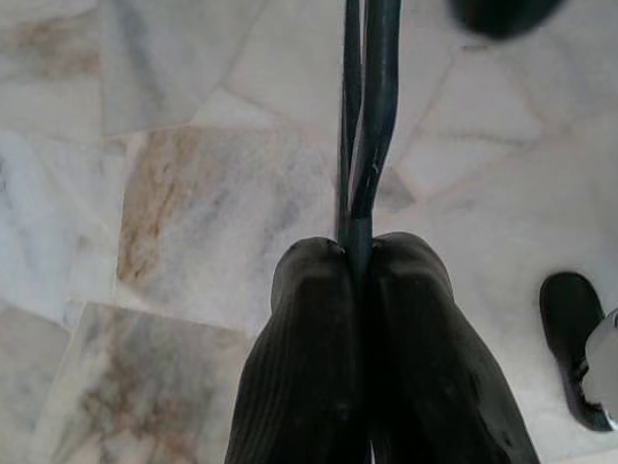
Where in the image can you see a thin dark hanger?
(373, 91)

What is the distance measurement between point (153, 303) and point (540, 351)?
1.937 feet

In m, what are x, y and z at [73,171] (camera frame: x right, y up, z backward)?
(-0.427, 0.111, -0.852)

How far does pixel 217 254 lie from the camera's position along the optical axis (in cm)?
74.2

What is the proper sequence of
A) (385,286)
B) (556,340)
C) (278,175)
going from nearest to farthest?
(385,286), (556,340), (278,175)

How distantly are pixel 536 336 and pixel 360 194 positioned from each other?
58.5 centimetres

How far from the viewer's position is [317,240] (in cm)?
8.8

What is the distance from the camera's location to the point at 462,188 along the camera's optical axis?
2.003 feet

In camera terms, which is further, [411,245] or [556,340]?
[556,340]

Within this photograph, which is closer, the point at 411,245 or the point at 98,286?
the point at 411,245

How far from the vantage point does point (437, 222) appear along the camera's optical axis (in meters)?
0.62

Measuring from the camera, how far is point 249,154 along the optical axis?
0.73m

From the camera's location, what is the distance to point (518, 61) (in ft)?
1.93

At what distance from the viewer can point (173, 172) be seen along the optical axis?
0.77 m

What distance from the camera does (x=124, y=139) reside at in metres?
0.81

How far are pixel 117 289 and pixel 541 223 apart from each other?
67.5 centimetres

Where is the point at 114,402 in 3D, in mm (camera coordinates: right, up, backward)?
(-331, -291, -798)
